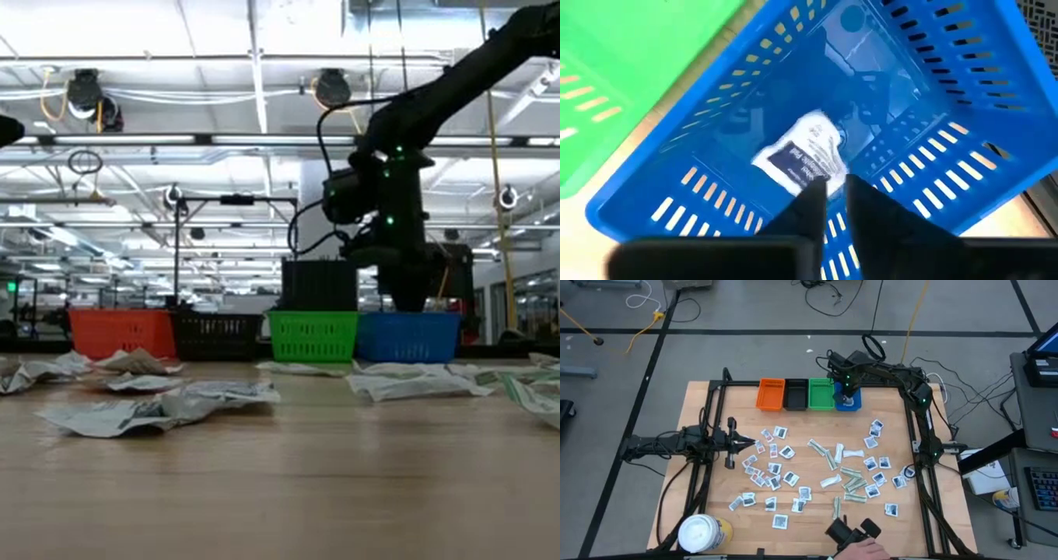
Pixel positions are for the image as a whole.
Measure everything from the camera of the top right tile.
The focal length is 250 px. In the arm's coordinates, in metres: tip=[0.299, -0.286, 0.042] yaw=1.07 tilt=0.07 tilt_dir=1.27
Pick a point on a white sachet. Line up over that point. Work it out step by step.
White sachet: at (805, 156)
Where the gripper would land: (824, 155)
Error right in the image ~ -0.011 m
Error up in the image ~ 0.000 m
Image right, in the arm's axes = (cos(yaw), sin(yaw)) = (cos(1.07), sin(1.07)) = (0.480, 0.877)
Image up, in the arm's axes = (-sin(yaw), cos(yaw)) = (-0.877, 0.480)
Move = error right * image right + error up * image up = -0.011 * (0.480, 0.877) + 0.000 * (-0.877, 0.480) = (-0.005, -0.010) m
Goal = tip + move = (0.299, -0.286) + (-0.005, -0.010) = (0.294, -0.296) m
Length of the move = sqrt((-0.005)**2 + (-0.010)**2) = 0.011 m
Lined up already (within 0.02 m)? 0.011 < 0.02, so yes
